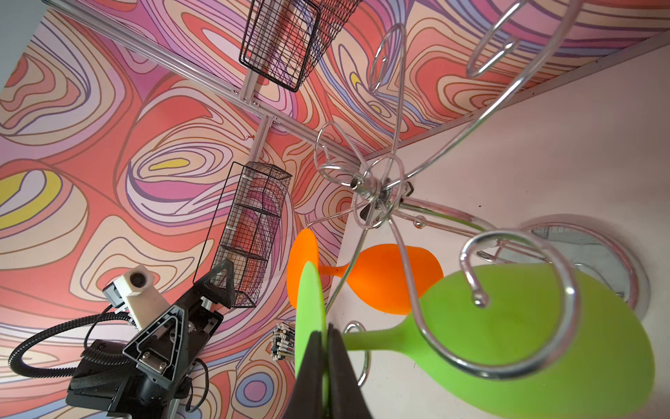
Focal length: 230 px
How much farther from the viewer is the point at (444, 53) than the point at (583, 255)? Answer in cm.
~15.1 centimeters.
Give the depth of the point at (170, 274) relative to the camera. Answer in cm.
~66.3 centimeters.
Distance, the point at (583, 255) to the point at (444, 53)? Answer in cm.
~37.2 centimeters.
